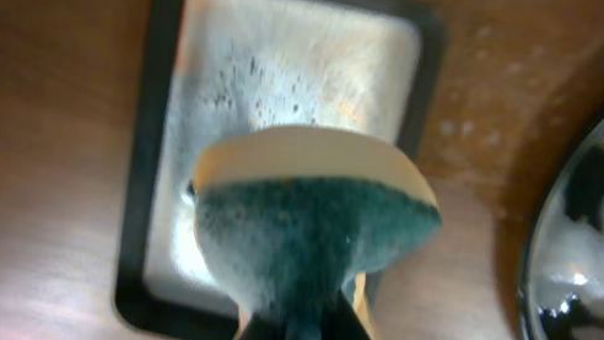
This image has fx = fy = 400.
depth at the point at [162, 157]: 12.0 inches
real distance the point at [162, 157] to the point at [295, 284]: 10.0 inches
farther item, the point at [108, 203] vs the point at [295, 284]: the point at [108, 203]
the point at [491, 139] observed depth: 11.3 inches
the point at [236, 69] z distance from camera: 11.2 inches
